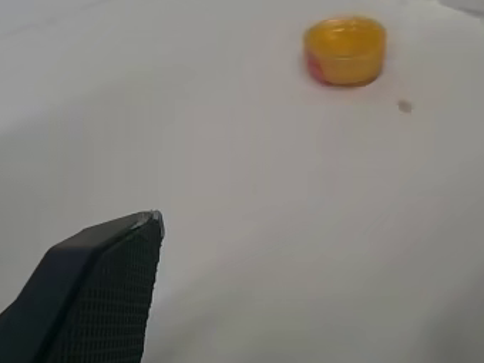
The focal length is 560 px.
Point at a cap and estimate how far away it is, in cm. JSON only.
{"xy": [345, 51], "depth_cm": 20.2}
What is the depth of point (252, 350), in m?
0.127
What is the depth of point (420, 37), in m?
0.215
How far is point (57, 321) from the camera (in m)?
0.064
